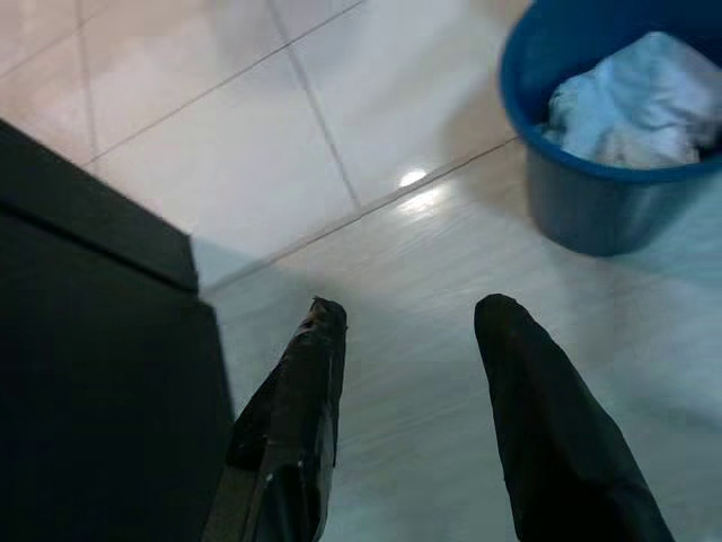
> The spot at pixel (380, 28) nearer to the lens than the spot at pixel (310, 255)? Reply YES or NO.
NO
> Distance from camera to the spot at pixel (684, 121) minus distance to the spot at pixel (307, 411): what is it in centimeters?
45.8 cm
> Taking depth into account, what's the distance between the spot at pixel (684, 121) and the spot at pixel (380, 28) in centimeters?
61.0 cm
> Is it the case that the spot at pixel (316, 113) is closer to the camera than the spot at pixel (614, 331)? Reply YES or NO.
NO
> Can you tell how far the spot at pixel (323, 203) is from the camera in centimeters?
80.6 cm
> Length of the straight line joining the spot at pixel (316, 113) and the spot at pixel (310, 255) in centimeters?
30.0 cm
